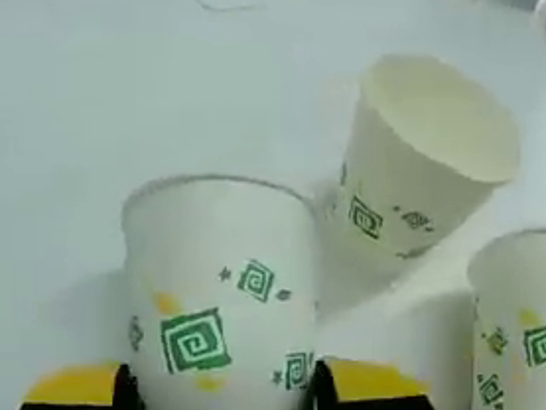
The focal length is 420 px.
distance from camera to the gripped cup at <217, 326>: 0.097 m
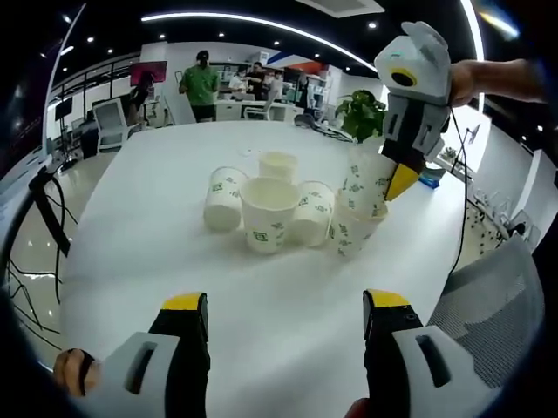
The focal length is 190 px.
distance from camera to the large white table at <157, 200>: 0.293 m
